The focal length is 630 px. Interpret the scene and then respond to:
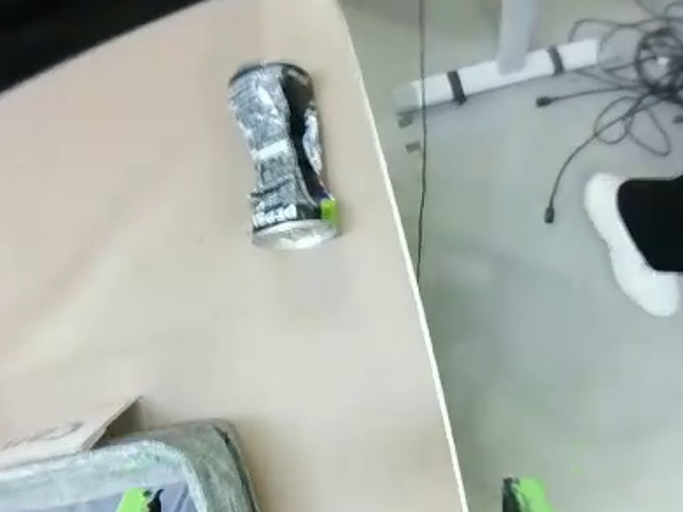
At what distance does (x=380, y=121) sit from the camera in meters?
1.35

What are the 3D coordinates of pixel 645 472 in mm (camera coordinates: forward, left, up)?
(1115, -619, -422)

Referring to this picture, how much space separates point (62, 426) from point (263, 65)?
0.909 feet

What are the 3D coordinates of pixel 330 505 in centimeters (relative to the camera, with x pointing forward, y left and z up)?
(36.6, 0.6, -15.3)

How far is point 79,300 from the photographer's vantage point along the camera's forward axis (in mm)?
419

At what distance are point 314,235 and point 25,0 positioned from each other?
31.1cm

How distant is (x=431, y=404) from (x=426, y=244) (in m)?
0.93

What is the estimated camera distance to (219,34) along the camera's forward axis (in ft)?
1.43

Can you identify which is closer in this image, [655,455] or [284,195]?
[284,195]

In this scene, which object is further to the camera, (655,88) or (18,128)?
(655,88)

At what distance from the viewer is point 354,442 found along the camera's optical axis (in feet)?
1.21

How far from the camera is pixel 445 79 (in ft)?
4.33

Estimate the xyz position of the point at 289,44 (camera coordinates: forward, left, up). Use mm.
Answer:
(422, 35, 148)

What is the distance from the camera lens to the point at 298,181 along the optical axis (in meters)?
0.36

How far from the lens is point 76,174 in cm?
43.7

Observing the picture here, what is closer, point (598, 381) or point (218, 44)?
point (218, 44)

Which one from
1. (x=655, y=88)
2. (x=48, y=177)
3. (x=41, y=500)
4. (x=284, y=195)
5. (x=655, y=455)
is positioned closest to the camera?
(x=284, y=195)

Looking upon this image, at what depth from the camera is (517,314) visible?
1.22 meters

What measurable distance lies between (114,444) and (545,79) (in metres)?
1.23

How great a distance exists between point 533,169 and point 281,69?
100.5cm

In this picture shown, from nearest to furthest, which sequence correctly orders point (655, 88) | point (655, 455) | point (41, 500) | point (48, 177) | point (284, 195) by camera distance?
point (284, 195)
point (41, 500)
point (48, 177)
point (655, 455)
point (655, 88)

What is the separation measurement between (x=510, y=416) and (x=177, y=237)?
3.119 feet

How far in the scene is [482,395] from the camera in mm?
1204
